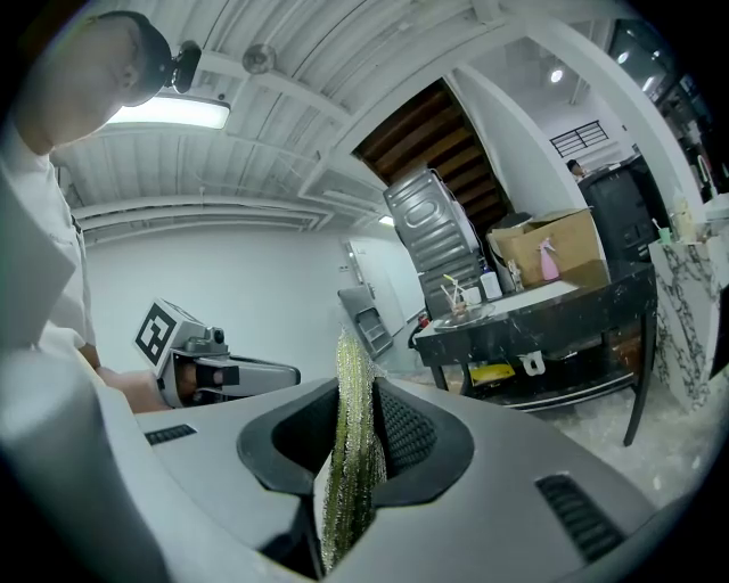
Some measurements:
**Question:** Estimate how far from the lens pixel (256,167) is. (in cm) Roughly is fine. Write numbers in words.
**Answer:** One hundred fifty-one centimetres.

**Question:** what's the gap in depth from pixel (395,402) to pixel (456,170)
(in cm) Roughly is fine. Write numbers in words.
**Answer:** One hundred seventy centimetres.

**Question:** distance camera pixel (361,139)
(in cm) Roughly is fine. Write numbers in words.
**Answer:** One hundred forty-six centimetres.

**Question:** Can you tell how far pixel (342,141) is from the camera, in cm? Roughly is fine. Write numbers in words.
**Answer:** One hundred forty-one centimetres.

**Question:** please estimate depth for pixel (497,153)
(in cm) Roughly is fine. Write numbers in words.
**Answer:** One hundred forty-one centimetres.

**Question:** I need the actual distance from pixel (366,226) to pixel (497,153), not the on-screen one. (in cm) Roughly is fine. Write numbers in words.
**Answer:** Two hundred sixty-one centimetres.

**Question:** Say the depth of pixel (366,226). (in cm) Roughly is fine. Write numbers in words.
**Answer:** Three hundred fifty centimetres.

